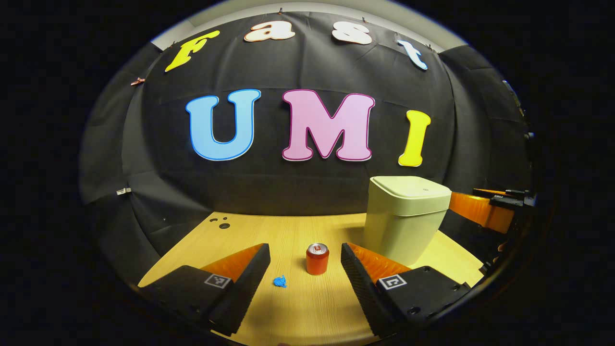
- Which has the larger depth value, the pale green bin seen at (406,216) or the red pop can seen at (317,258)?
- the red pop can
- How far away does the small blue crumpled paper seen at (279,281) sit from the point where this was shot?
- 31.6 cm
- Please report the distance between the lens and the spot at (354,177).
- 65.3 cm
